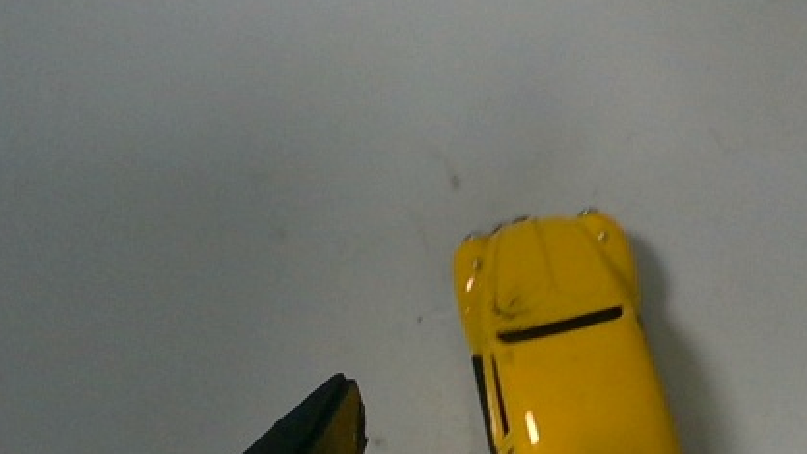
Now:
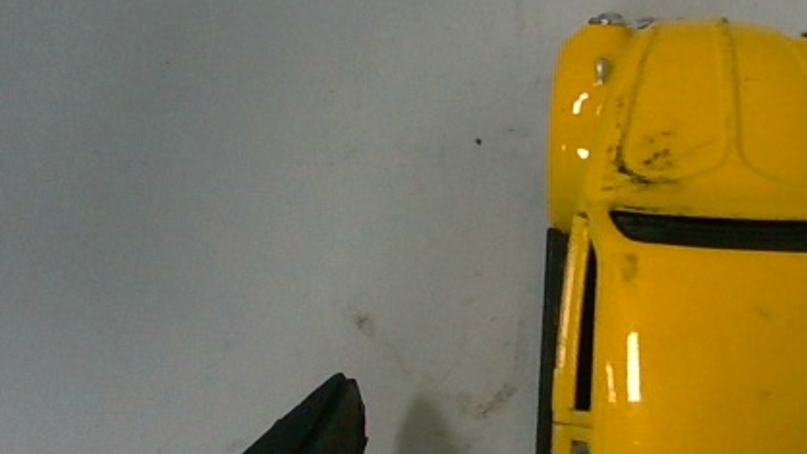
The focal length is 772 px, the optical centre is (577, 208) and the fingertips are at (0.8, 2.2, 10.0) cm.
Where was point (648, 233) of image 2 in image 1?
[517, 339]
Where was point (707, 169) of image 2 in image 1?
[540, 300]
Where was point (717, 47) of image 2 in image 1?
[532, 235]
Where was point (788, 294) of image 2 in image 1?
[585, 347]
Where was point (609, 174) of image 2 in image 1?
[492, 317]
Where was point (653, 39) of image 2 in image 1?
[499, 240]
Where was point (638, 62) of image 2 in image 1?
[494, 255]
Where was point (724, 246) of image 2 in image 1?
[553, 333]
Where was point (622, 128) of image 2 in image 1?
[493, 291]
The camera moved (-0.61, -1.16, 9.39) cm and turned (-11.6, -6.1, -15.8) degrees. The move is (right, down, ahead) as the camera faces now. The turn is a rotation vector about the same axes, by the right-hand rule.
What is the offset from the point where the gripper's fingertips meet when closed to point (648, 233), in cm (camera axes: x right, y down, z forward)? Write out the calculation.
In image 1: (517, 339)
Lens distortion: small
Without the rotation = (517, 339) rotated by (11.6, 6.1, 15.8) degrees = (587, 173)
Shift in x = 587 - 648 = -61 px
Pixels from centre = 587 - 577 = 10 px
Depth = (focal length * move right - pixels from centre * move ahead) / shift = (772 * (-0.61) - 10 * 9.39) / (-61) = (-470.92 - 93.9) / (-61) = -564.82 / (-61) = 9.3 cm
Right of the camera = (x - centre x) * depth / focal length = (648 - 577) * 9.3 / 772 = 0.9 cm
Down from the camera = (y - centre y) * depth / focal length = (233 - 208) * 9.3 / 772 = 0.3 cm
Offset = (right, down, depth) - fingertips = (0.9, 0.3, 9.3) - (0.8, 2.2, 10.0) = (0.1, -1.9, -0.7) cm
Would closing now pinch that exact spot? no
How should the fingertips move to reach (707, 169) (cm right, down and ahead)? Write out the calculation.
In image 1: (540, 300)
Lens distortion: small
Without the rotation = (540, 300) rotated by (11.6, 6.1, 15.8) degrees = (619, 143)
Shift in x = 619 - 707 = -88 px
Pixels from centre = 619 - 577 = 42 px
Depth = (focal length * move right - pixels from centre * move ahead) / shift = (772 * (-0.61) - 42 * 9.39) / (-88) = (-470.92 - 394.38) / (-88) = -865.3 / (-88) = 9.8 cm
Right of the camera = (x - centre x) * depth / focal length = (707 - 577) * 9.8 / 772 = 1.7 cm
Down from the camera = (y - centre y) * depth / focal length = (169 - 208) * 9.8 / 772 = -0.5 cm
Offset = (right, down, depth) - fingertips = (1.7, -0.5, 9.8) - (0.8, 2.2, 10.0) = (0.9, -2.7, -0.2) cm
Would closing now pinch that exact spot? no
